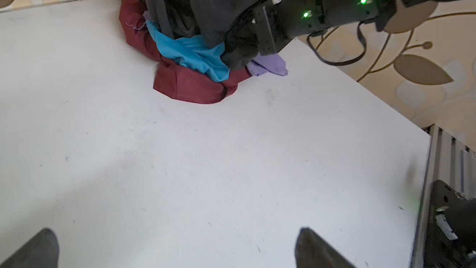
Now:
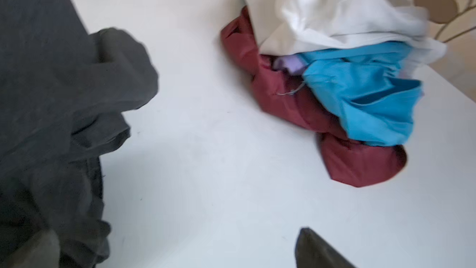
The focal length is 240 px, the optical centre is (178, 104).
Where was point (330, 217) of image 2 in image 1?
[246, 195]
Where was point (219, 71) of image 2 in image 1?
[144, 85]
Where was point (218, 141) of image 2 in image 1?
[146, 151]
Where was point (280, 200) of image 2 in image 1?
[204, 191]
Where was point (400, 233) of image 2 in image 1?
[302, 195]
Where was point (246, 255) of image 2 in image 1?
[177, 246]
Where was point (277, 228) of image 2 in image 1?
[203, 216]
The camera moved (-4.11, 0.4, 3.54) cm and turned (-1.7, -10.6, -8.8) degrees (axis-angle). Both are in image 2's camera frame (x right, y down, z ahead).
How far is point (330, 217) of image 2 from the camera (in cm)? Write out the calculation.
In image 1: (246, 195)
Lens distortion: small, but non-square pixels can throw off triangulation
Depth ≈ 27.8 cm
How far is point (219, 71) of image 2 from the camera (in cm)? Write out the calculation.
In image 1: (144, 85)
Lens distortion: small
Without the rotation = (144, 85) rotated by (1.7, 10.6, 8.8) degrees = (192, 76)
Disparity in x = 192 - 219 = -27 px
Pixels from centre = 192 - 178 = 14 px
Depth = (focal length × move right - pixels from centre × move ahead) / disparity = (240 × (-4.11) - 14 × 3.54) / (-27) = (-986.4 - 49.56) / (-27) = -1035.96 / (-27) = 38.4 cm
